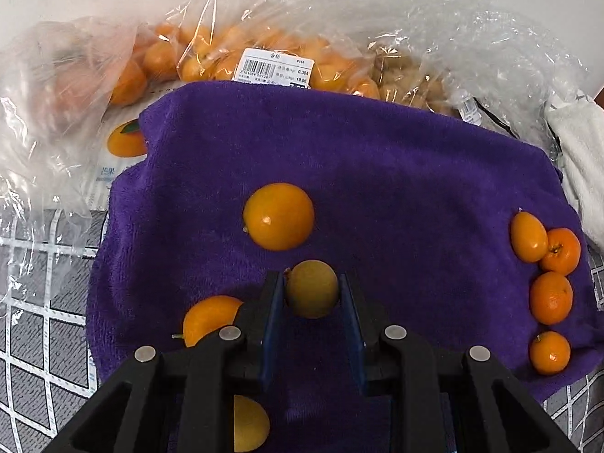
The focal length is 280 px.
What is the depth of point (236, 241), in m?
0.143
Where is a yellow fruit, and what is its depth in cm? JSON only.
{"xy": [249, 423], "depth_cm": 8.6}
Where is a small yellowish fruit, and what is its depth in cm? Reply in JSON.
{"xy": [312, 288], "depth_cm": 12.0}
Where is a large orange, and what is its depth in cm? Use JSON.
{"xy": [279, 216], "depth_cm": 12.8}
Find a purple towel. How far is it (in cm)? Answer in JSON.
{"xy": [406, 174], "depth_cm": 19.2}
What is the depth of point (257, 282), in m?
0.136
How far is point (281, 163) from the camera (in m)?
0.171
